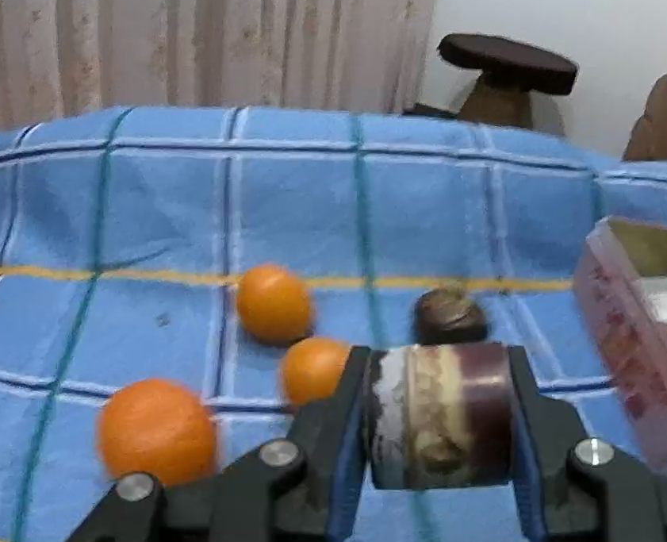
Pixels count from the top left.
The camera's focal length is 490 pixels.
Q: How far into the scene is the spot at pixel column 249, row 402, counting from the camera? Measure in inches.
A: Around 7.9 in.
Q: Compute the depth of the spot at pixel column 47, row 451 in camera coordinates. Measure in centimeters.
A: I'd estimate 16.6 cm.
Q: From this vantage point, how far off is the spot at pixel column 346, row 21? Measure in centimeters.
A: 163.4 cm, roughly.
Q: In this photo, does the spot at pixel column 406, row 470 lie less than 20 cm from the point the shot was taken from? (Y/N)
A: Y
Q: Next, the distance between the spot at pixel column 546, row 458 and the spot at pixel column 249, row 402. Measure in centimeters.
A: 14.8 cm or so.
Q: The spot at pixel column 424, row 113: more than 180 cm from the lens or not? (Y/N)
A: Y
